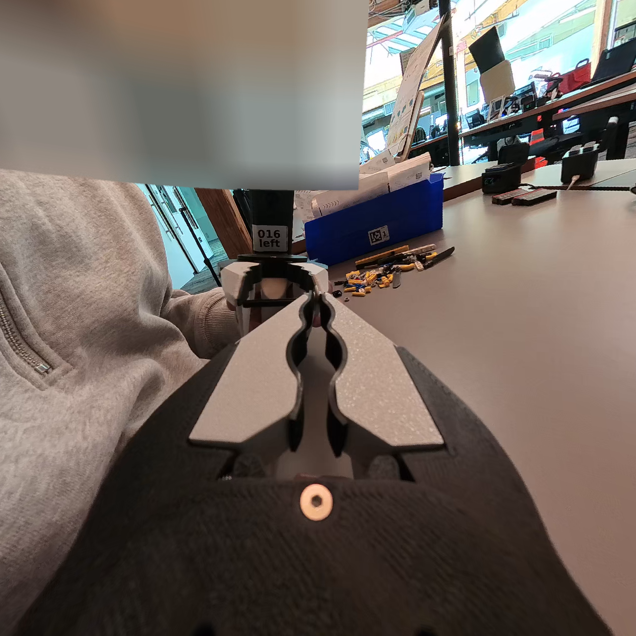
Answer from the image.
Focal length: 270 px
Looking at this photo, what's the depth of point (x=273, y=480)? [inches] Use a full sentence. The depth of point (x=273, y=480) is 2.1in.
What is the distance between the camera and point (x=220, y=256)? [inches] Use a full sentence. The distance between the lens and point (x=220, y=256) is 191.0in.
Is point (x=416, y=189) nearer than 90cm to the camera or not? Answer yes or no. Yes.
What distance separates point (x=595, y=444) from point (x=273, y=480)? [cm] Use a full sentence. A straight line from point (x=595, y=444) to point (x=273, y=480) would be 19.2cm long.
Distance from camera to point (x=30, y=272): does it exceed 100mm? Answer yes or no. Yes.
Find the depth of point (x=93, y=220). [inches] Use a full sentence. Point (x=93, y=220) sits 8.5in from the camera.
